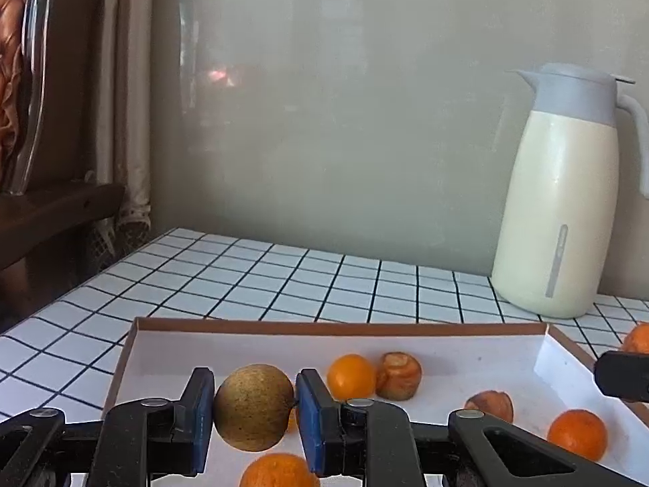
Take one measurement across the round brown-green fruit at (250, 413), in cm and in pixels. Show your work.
Actual span ≈ 2.6 cm
Opposite edges: (240, 449), (264, 364)
Span in the image = √((264 − 240)² + (449 − 364)²) = 88 px
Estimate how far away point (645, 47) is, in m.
0.480
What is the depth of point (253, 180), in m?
0.709
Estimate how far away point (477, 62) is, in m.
0.569
